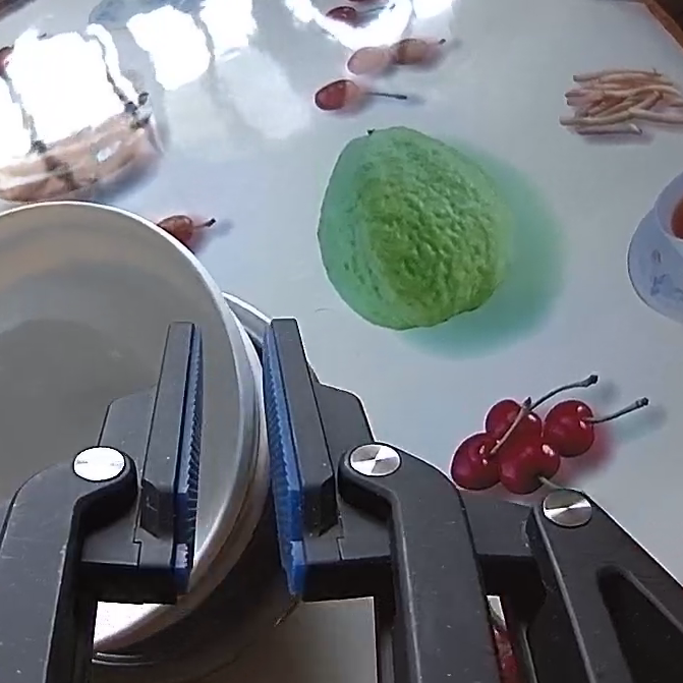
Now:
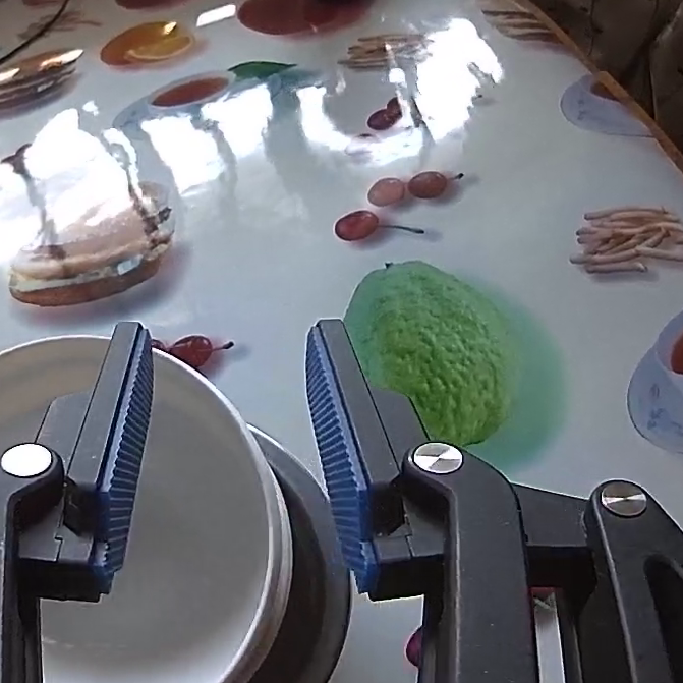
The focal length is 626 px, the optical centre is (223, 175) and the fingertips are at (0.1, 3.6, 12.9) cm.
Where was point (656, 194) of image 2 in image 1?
[647, 58]
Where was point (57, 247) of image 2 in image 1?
[37, 143]
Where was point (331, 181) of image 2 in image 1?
[310, 53]
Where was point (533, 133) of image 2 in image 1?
out of view
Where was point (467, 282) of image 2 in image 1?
[454, 146]
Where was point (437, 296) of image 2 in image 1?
[423, 161]
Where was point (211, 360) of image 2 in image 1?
[193, 237]
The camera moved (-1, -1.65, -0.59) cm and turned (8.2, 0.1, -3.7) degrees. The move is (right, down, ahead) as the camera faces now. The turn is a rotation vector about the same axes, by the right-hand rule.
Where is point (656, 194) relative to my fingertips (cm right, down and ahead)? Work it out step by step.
In image 1: (647, 58)
Lens distortion: too large to triangulate
Depth by eye ≈ 24.9 cm
Right of the camera ≈ 20.8 cm
Down from the camera ≈ 0.9 cm
From the fingertips = (right, down, depth) - fingertips = (20.8, 0.9, 24.9) - (0.1, 3.6, 12.9) = (20.7, -2.7, 12.0) cm
Is that point where the fingertips would close? no
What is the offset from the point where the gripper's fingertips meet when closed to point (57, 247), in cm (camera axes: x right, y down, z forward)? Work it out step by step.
In image 1: (37, 143)
Lens distortion: too large to triangulate
Depth by eye ≈ 33.4 cm
Right of the camera ≈ -9.1 cm
Down from the camera ≈ 4.0 cm
From the fingertips = (right, down, depth) - fingertips = (-9.1, 4.0, 33.4) - (0.1, 3.6, 12.9) = (-9.2, 0.4, 20.5) cm
Is that point where the fingertips would close? no
